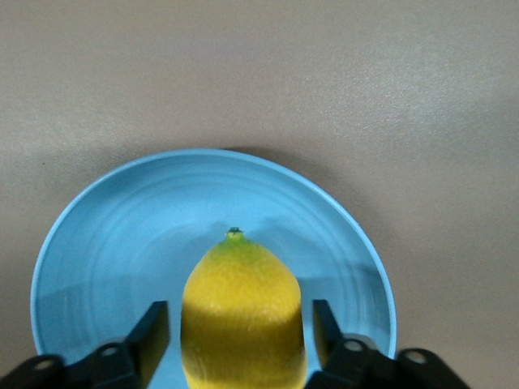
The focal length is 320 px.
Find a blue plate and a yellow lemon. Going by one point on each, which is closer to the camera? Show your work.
Blue plate: at (122, 235), depth ≈ 18.5 cm
Yellow lemon: at (242, 284), depth ≈ 13.6 cm
Depths: 13.6 < 18.5
Closer to the camera: yellow lemon
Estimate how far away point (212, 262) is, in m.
0.147
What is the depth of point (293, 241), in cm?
17.9
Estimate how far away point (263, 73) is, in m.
0.172
